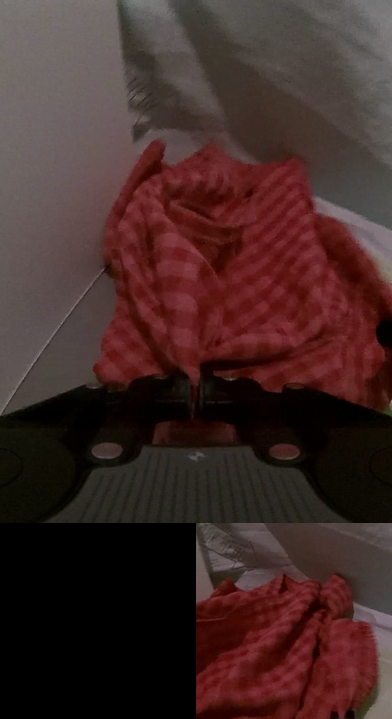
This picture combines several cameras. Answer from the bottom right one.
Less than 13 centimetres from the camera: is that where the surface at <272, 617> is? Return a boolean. false
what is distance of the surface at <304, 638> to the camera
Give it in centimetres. 20.6
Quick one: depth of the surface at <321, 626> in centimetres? 21.9
